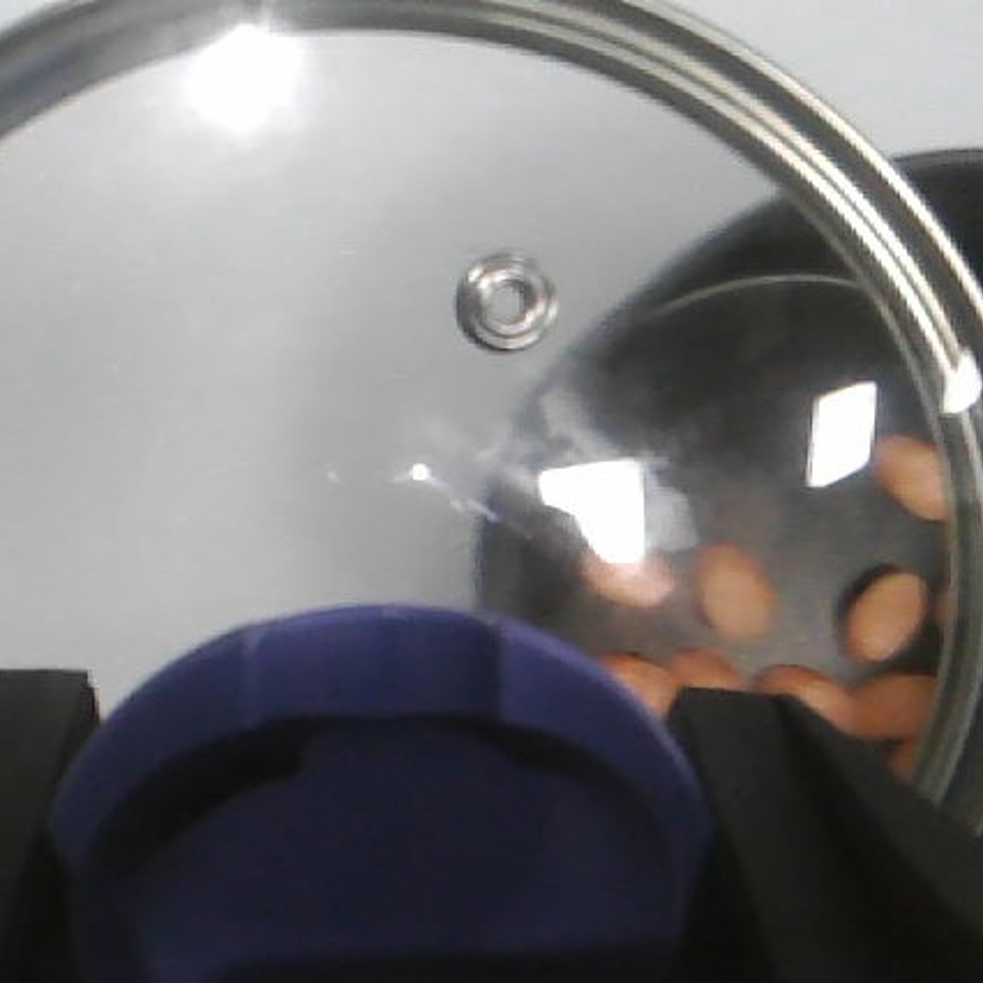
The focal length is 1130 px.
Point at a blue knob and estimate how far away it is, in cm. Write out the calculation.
Pixel: (384, 848)
Opposite edges: (63, 857), (702, 857)
Span in the image = 702 - 63 = 639 px
Actual span ~ 5.1 cm
Depth = focal length * actual span / span in the image = 1130 * 5.1 / 639 = 9.0 cm
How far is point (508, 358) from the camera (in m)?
0.30
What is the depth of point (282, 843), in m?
0.09
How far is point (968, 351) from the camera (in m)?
0.21
